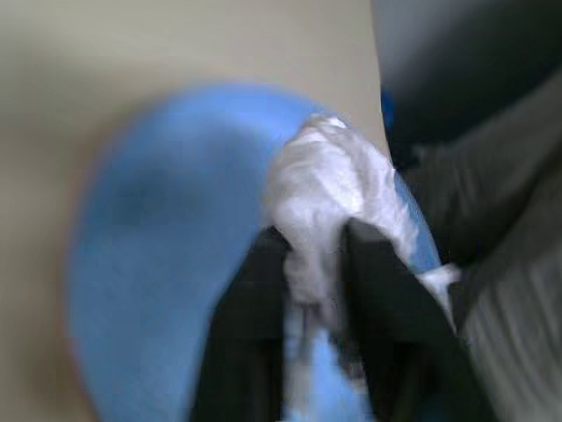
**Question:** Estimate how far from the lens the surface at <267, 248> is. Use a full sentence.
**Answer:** The distance from the camera to the surface at <267, 248> is 0.074 m.

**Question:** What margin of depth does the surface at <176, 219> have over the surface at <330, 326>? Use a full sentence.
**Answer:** The distance from the camera to the surface at <176, 219> minus the distance to the surface at <330, 326> comes out to 0.086 m.

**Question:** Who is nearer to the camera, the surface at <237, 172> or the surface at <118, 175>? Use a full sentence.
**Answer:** Depth-wise, of the surface at <237, 172> and the surface at <118, 175>, the nearer is the surface at <118, 175>.

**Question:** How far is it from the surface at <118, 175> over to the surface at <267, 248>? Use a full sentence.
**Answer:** The vector from the surface at <118, 175> to the surface at <267, 248> has a length of 0.095 m.

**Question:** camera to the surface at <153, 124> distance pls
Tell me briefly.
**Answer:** The scene depth at the surface at <153, 124> is 0.156 m.

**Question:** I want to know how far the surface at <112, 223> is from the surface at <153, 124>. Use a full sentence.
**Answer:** Taking depth into account, the surface at <112, 223> and the surface at <153, 124> are 0.049 m apart.

